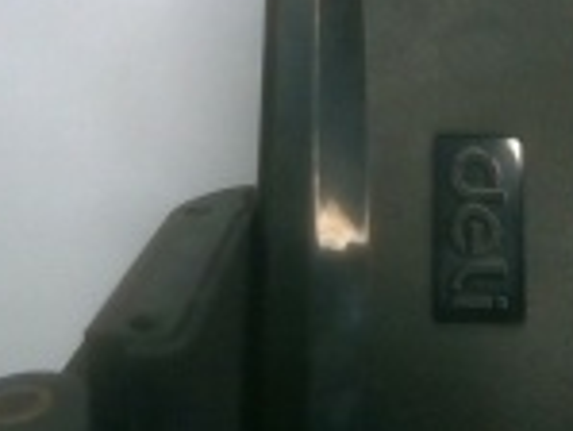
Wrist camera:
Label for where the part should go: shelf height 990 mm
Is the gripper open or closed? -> Can't tell from this view.
Measured from the camera, is the spot at pixel (471, 117) farther than the point at (28, 263)? -> no
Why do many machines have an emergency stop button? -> It lets someone stop the machine quickly if something goes wrong.
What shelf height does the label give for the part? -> The label gives a shelf height of 990 mm.
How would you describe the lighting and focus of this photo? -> Dim and blurry.
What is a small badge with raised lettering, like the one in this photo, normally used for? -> It is normally used to show the brand name of a product.
